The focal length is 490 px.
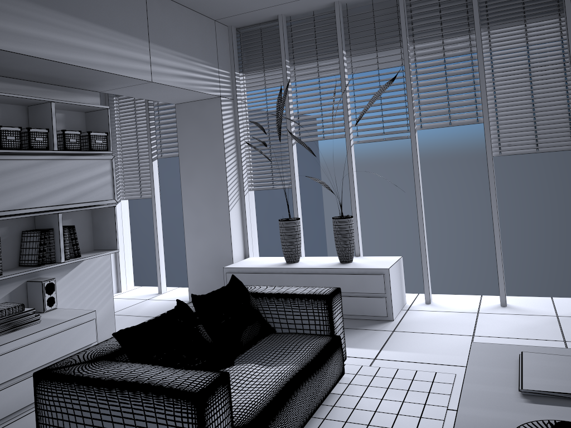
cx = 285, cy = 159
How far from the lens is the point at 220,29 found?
17.8ft

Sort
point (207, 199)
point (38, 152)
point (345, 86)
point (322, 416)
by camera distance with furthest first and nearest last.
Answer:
point (207, 199) > point (345, 86) > point (38, 152) > point (322, 416)

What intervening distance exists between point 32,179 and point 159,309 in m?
2.34

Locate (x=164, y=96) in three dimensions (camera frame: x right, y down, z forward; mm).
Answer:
(-1240, -641, 5025)

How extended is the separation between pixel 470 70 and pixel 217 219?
9.74ft

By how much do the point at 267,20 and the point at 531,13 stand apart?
264 centimetres

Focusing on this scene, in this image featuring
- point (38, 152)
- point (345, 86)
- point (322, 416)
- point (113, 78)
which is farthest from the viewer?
point (345, 86)

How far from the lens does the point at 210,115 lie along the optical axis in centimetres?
535

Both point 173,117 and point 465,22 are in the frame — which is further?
point 173,117

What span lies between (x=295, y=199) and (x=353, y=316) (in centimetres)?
139

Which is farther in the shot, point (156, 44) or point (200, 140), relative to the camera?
point (200, 140)

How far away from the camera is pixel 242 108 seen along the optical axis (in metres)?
5.60

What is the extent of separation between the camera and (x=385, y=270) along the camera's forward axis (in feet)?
13.9

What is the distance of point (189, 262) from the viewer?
215 inches

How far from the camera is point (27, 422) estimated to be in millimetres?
2871

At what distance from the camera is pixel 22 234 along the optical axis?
3658 mm

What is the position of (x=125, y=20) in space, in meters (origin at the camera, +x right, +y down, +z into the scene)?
(-1.31, -1.14, 4.04)

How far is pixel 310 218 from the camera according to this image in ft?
56.8

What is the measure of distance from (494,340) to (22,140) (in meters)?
3.71

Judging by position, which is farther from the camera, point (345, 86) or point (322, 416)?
point (345, 86)

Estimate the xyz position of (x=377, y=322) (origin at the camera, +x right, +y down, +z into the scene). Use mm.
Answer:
(789, 1399, 4200)

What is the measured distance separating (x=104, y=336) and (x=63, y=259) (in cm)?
104

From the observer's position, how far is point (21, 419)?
9.53 ft
